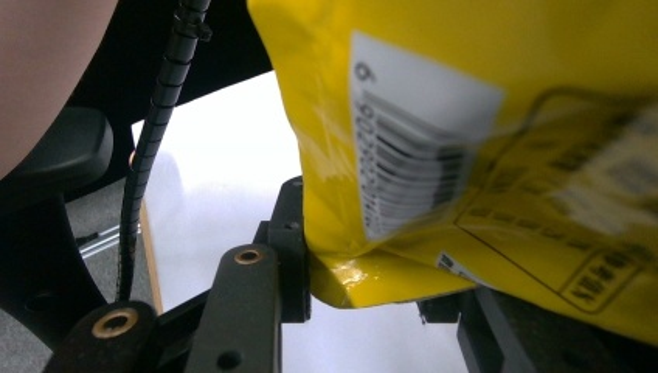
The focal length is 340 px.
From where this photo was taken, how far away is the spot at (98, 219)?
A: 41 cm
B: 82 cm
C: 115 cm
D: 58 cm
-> C: 115 cm
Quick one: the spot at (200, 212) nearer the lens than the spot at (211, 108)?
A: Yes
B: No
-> A: Yes
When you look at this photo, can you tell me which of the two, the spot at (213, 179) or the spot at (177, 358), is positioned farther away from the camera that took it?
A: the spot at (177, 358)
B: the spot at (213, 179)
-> B: the spot at (213, 179)
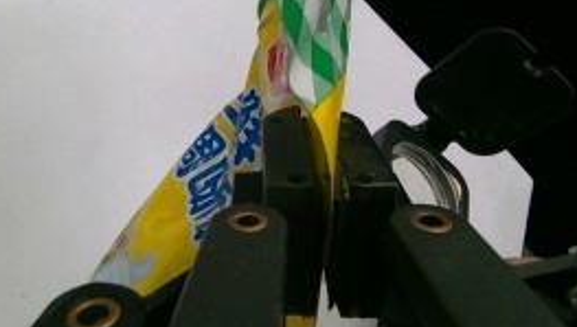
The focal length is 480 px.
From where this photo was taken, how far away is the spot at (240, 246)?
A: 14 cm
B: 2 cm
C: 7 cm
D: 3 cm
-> C: 7 cm
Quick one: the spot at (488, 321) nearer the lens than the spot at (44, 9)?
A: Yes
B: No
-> A: Yes
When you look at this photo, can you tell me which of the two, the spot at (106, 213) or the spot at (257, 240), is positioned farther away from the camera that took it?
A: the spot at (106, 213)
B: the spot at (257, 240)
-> A: the spot at (106, 213)
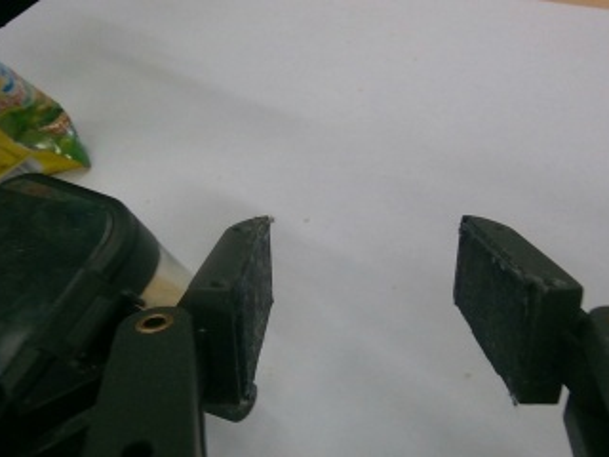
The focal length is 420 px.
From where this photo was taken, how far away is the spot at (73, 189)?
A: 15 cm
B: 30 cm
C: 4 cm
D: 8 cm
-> A: 15 cm
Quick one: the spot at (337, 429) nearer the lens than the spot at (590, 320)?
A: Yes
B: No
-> B: No
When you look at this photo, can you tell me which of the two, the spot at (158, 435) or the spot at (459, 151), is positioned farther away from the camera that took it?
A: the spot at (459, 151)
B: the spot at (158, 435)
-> A: the spot at (459, 151)
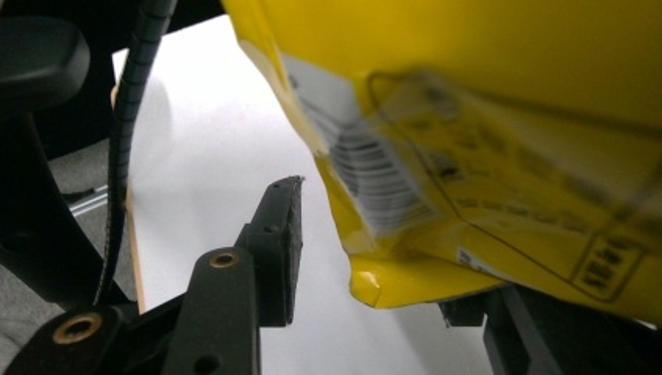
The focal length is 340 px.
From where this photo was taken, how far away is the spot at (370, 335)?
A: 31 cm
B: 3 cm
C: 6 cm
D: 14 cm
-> D: 14 cm
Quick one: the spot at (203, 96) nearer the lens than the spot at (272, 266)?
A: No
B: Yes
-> A: No
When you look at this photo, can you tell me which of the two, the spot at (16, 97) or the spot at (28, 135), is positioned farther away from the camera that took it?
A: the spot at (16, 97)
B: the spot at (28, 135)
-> B: the spot at (28, 135)
